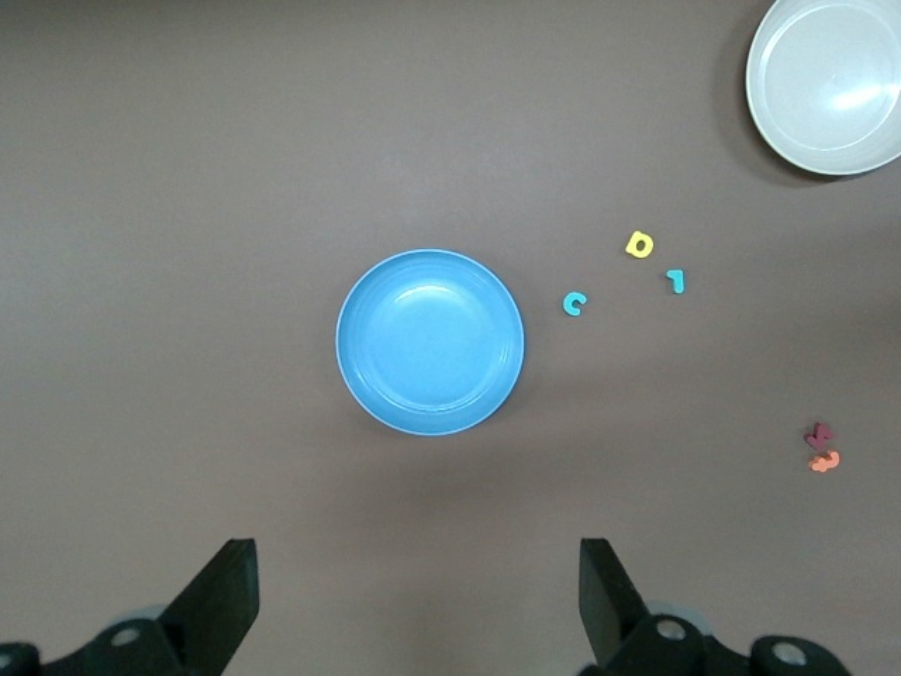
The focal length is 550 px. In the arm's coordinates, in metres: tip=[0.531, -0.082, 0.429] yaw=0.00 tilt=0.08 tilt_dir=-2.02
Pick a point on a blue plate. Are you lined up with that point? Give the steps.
Blue plate: pixel (430, 341)
Spot straight below the gripper: (460, 336)
Gap right in the picture ≈ -0.033 m
Gap up in the picture ≈ -0.004 m
Picture right, in the arm's axes = (cos(yaw), sin(yaw)) = (cos(0.00), sin(0.00)) = (1.000, 0.000)
Picture up, in the arm's axes = (-sin(yaw), cos(yaw)) = (0.000, 1.000)
Move = gap right · picture right + gap up · picture up = -0.033 · (1.000, 0.000) + (-0.004) · (0.000, 1.000) = (-0.033, -0.004) m
New position = tip + move = (0.531, -0.082) + (-0.033, -0.004) = (0.498, -0.086) m
Distance to move = √((-0.033)² + (-0.004)²) = 0.033 m
Lined up (within 0.02 m)? 0.033 ≥ 0.02, so no
